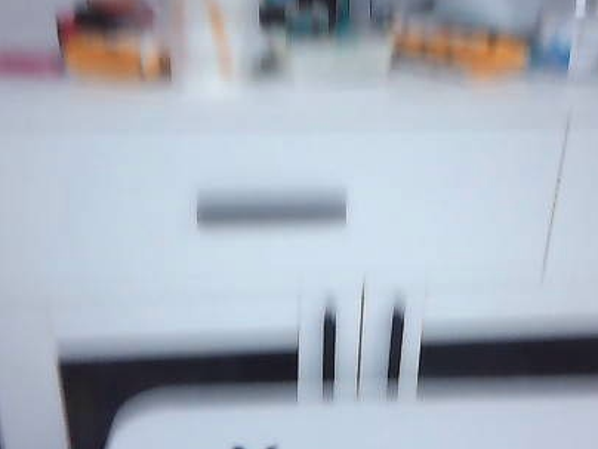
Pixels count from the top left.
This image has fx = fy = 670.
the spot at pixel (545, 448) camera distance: 67.2 cm
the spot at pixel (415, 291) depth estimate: 73.7 cm
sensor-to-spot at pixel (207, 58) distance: 68.2 cm
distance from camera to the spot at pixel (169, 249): 69.2 cm
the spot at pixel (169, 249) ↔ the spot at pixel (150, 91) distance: 16.1 cm
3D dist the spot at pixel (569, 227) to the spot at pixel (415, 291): 17.9 cm
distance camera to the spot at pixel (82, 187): 65.7 cm
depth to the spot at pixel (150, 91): 67.7 cm
